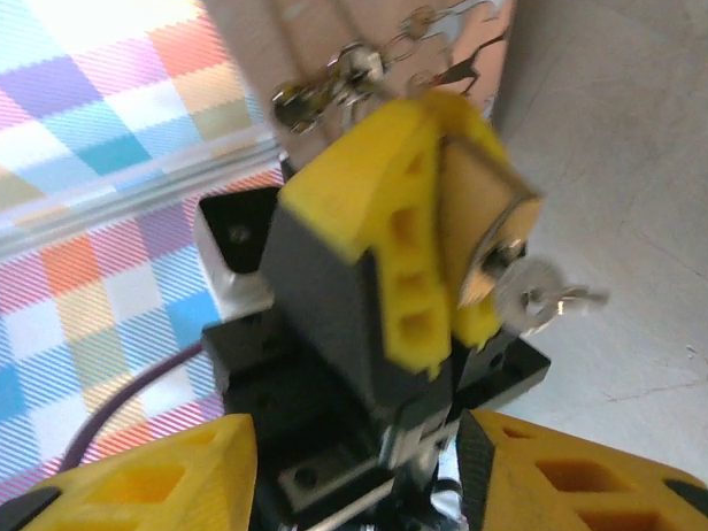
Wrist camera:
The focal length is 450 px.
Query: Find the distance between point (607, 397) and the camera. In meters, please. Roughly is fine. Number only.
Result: 0.21
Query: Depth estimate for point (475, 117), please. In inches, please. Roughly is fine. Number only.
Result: 4
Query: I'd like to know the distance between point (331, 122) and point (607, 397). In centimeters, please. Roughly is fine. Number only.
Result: 18
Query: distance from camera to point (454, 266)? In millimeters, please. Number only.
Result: 104
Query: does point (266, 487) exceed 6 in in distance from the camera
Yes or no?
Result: no
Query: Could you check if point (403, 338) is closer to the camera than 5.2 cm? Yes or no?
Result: no
